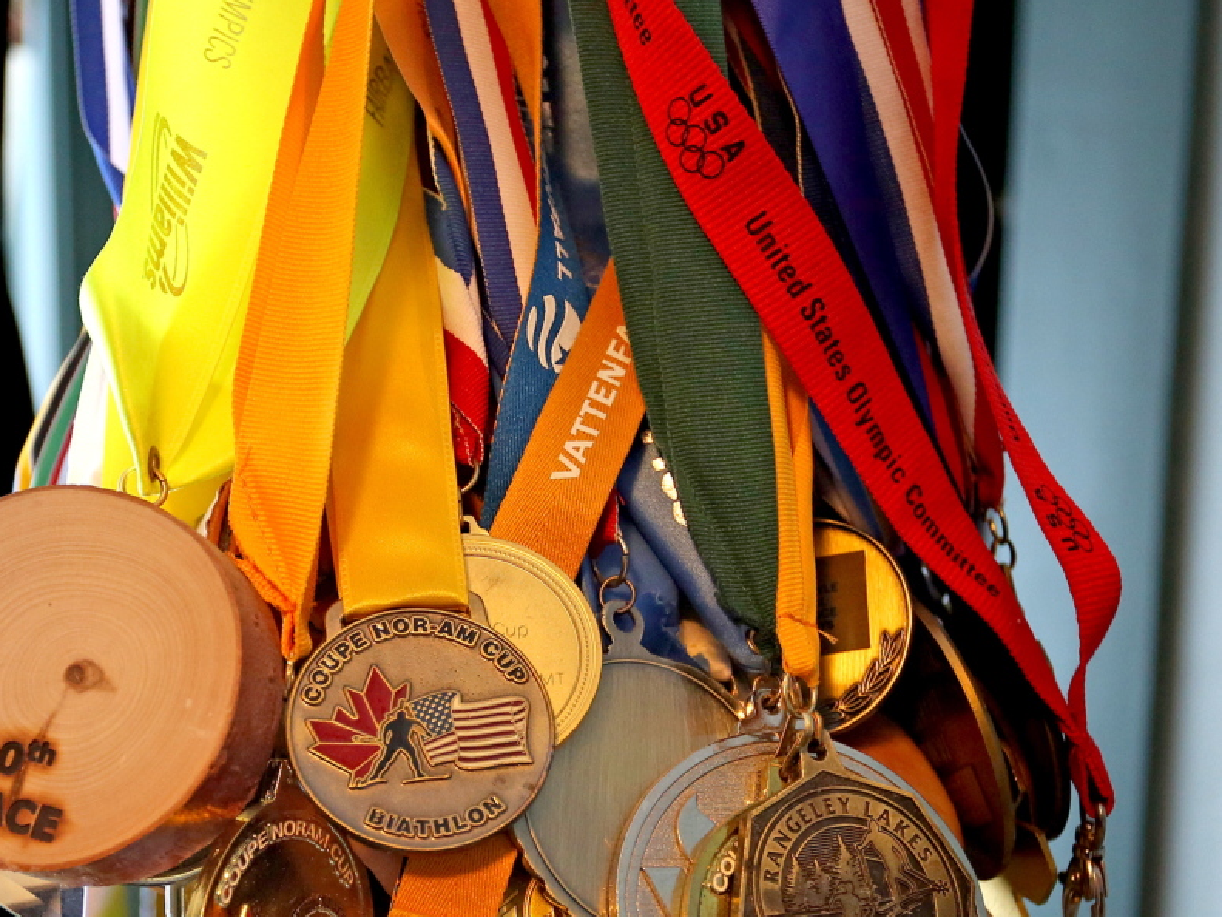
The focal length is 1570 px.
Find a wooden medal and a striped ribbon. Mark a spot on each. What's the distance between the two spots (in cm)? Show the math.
Wooden medal: pixel (71, 687), depth ≈ 32.3 cm
Striped ribbon: pixel (460, 315), depth ≈ 42.4 cm
Gap across the image ≈ 12.3 cm
Depth gap = 42.4 - 32.3 = 10.1 cm
Straight-line distance = √(gap across the image² + depth gap²) = √(12.3² + 10.1²) = 15.9 cm
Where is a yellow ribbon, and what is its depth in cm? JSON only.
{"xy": [793, 517], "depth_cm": 39.7}
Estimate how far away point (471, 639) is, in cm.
36.2
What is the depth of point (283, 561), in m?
0.362
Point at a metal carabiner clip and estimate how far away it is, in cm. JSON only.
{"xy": [1086, 882], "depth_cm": 42.0}
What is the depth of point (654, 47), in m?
0.411
